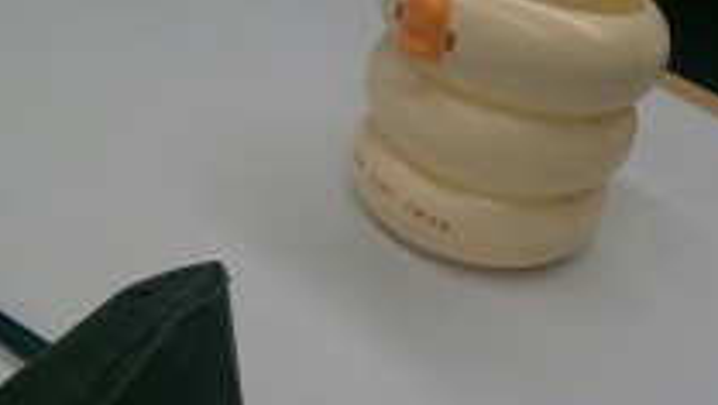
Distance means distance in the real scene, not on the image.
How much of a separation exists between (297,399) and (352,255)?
0.070 metres

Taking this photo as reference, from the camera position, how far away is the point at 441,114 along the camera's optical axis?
9.57 inches

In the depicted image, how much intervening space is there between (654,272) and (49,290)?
0.708ft

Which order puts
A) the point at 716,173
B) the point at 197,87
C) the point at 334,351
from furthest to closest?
1. the point at 716,173
2. the point at 197,87
3. the point at 334,351

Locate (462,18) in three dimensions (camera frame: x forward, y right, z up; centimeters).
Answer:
(22.4, 3.1, 5.5)

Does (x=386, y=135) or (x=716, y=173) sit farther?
(x=716, y=173)

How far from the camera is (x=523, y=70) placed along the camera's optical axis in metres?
0.224

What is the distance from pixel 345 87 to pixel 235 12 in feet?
0.297

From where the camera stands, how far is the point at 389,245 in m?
0.278

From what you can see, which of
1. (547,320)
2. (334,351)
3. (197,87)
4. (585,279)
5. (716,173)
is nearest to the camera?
(334,351)

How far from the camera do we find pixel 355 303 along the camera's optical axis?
9.77 inches

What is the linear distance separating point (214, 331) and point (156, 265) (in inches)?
6.76

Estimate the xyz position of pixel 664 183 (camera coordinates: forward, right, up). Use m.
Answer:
(0.358, 0.154, 0.010)

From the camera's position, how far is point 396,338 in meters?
0.238

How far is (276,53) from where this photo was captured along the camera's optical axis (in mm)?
397

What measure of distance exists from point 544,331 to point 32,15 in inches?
10.90

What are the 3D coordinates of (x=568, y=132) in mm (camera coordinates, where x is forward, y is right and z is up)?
(239, 69, 23)

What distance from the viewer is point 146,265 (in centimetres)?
24.9

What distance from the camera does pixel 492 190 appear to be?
0.251 metres

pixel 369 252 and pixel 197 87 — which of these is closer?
pixel 369 252

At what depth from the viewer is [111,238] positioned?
0.843 ft

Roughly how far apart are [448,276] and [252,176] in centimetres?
8.6

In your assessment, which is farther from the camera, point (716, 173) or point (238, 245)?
point (716, 173)
